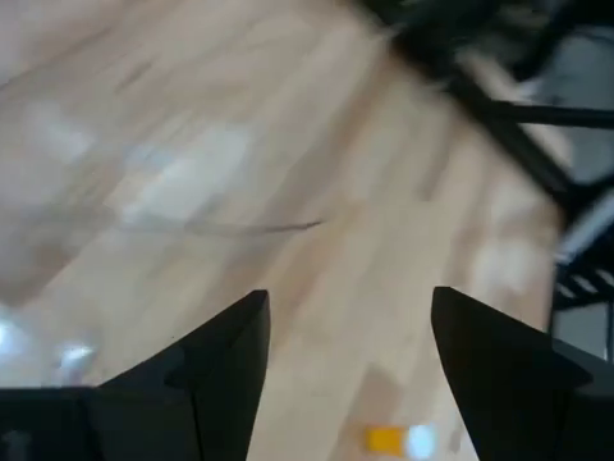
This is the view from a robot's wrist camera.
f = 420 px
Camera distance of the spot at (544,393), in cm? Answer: 6.0 cm
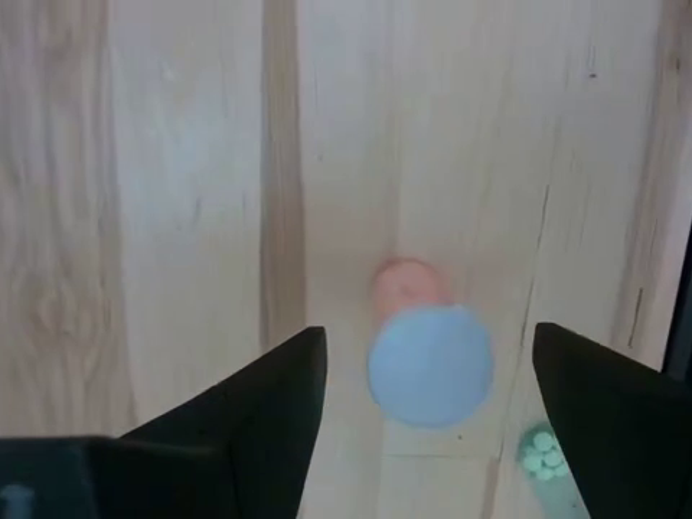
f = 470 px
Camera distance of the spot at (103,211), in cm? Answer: 15.5 cm
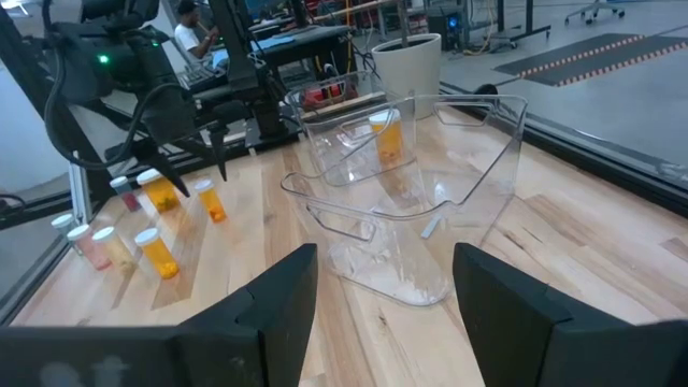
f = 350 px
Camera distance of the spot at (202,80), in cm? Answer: 113.3 cm
